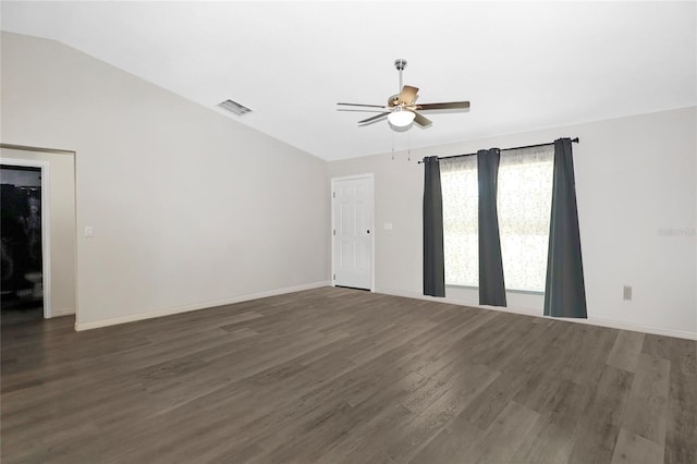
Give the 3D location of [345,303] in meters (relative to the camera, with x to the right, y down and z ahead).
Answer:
(-0.04, 1.16, 5.13)

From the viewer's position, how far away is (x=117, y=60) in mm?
3820

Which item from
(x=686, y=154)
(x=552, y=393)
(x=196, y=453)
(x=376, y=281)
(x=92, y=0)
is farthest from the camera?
(x=376, y=281)

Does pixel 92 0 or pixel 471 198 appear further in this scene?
pixel 471 198

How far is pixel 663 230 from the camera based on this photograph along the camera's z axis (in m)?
3.57

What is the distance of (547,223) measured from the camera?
4.25 meters

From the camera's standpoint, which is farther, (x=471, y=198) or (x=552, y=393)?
(x=471, y=198)

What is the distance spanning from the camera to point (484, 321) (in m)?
4.08

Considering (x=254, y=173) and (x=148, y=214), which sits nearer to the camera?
(x=148, y=214)

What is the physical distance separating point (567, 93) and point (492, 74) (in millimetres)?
940

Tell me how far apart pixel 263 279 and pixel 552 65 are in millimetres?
4911

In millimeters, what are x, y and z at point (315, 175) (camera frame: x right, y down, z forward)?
(-682, -1151, 6453)

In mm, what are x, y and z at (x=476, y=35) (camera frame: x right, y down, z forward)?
(1117, -1716, 2744)

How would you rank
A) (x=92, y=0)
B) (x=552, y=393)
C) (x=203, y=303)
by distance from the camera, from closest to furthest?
(x=552, y=393), (x=92, y=0), (x=203, y=303)

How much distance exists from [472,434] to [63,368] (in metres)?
3.36

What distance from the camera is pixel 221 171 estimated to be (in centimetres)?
495

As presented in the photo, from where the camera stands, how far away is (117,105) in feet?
13.0

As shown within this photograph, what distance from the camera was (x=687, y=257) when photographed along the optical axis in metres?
3.45

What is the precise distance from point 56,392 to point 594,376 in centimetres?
422

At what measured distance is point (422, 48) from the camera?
9.75 ft

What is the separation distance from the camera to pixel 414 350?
10.4 ft

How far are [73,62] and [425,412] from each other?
202 inches

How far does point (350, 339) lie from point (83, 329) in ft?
10.4
